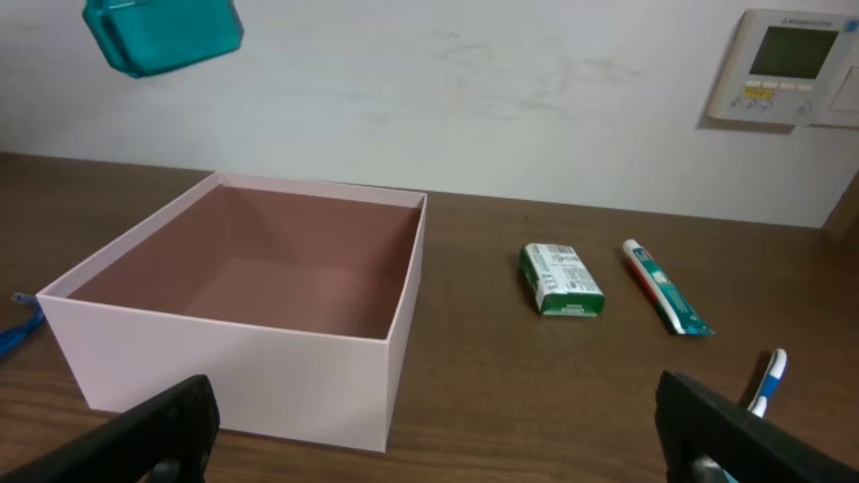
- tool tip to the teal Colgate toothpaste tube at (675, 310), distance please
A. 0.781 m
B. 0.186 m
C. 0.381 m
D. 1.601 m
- C. 0.381 m
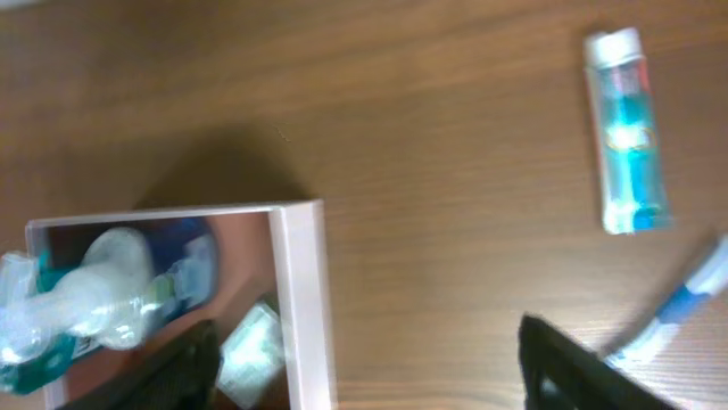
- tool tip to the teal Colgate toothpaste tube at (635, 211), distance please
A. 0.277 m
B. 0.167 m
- A. 0.277 m
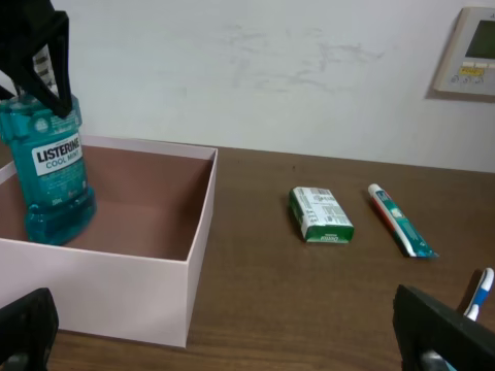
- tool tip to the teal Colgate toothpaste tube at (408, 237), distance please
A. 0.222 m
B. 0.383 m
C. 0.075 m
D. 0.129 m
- B. 0.383 m
